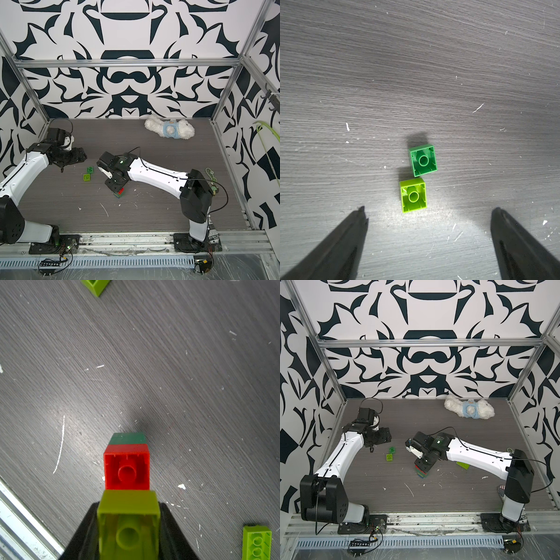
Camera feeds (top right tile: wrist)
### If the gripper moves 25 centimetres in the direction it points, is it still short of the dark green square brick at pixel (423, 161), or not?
No

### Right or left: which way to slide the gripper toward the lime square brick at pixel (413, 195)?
Left

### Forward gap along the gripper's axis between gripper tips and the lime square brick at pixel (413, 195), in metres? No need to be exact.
About 0.09 metres

